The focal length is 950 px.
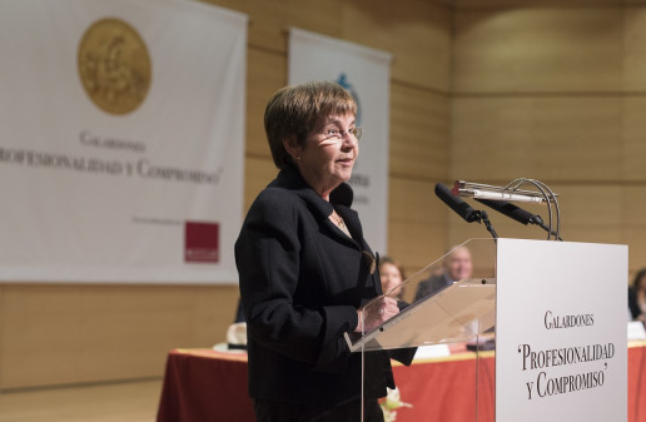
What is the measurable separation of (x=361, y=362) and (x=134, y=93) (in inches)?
265

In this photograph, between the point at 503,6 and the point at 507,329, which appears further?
the point at 503,6

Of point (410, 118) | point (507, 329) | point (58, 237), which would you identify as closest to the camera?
point (507, 329)

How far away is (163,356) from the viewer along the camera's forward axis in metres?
8.70

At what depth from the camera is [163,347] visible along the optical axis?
8691 mm

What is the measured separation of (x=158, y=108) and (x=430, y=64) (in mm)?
4234

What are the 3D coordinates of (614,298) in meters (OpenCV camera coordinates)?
(0.69, 0.21, 2.25)

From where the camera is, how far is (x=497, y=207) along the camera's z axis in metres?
2.26

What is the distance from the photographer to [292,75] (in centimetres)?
971

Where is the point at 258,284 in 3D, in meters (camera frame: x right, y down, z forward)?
(-0.12, 0.14, 1.79)

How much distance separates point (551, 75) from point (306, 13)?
10.9ft

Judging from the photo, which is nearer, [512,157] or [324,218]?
[324,218]

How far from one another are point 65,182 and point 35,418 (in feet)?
7.10

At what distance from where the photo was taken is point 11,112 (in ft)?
24.1

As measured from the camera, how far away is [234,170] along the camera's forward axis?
359 inches

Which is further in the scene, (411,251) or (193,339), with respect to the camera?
(411,251)

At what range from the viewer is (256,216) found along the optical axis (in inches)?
72.7

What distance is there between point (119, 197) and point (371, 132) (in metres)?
3.44

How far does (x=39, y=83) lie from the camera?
298 inches

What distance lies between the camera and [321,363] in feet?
5.82

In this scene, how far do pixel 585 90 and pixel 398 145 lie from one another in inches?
92.4

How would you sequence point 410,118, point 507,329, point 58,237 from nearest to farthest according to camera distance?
1. point 507,329
2. point 58,237
3. point 410,118

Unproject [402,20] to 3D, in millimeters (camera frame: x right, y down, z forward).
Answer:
(930, -2225, 11210)
